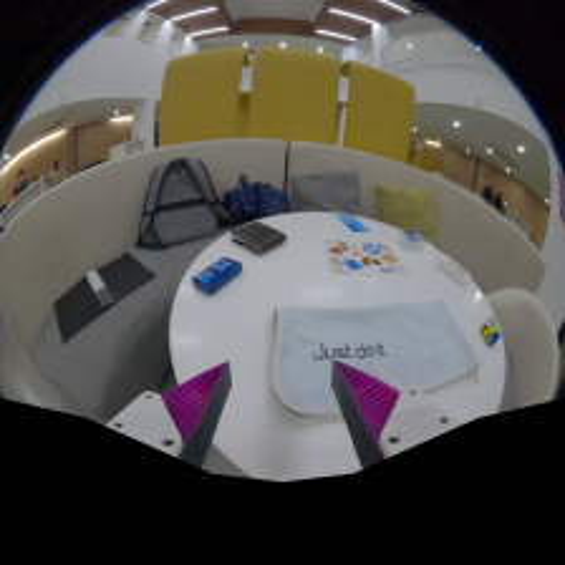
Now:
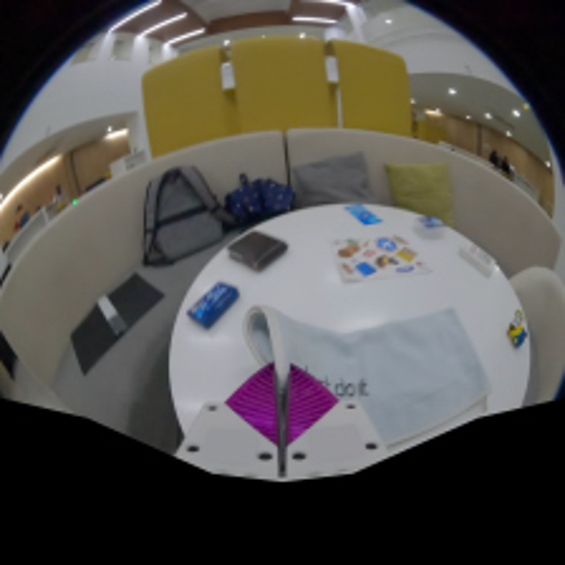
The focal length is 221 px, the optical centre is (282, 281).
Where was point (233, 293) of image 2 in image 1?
[238, 267]
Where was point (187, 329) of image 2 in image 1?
[192, 292]
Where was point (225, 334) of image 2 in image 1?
[228, 300]
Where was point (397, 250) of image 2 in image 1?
[381, 255]
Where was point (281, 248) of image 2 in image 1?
[280, 238]
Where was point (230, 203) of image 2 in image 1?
[228, 200]
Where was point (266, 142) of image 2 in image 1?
[270, 149]
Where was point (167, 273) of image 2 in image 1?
[159, 256]
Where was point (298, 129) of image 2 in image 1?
[301, 142]
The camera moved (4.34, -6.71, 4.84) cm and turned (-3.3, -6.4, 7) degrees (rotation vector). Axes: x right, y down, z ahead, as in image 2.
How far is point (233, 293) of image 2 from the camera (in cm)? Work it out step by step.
Match in image 1: (238, 267)
Lens distortion: small
With the camera's turn undone = (238, 267) rotated by (3.3, 6.4, -7) degrees = (261, 258)
Shift in y = 258 - 293 = -35 px
Pixels from centre = 258 - 281 = -23 px
Depth = (focal length · move down - pixels from centre · move ahead) / shift = (221 · (-6.71) - (-23) · 4.84) / (-35) = (-1482.91 - (-111.32)) / (-35) = -1371.59 / (-35) = 39.2 cm
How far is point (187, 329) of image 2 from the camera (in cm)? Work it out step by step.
Match in image 1: (192, 292)
Lens distortion: too large to triangulate
Estimated depth ≈ 36.4 cm
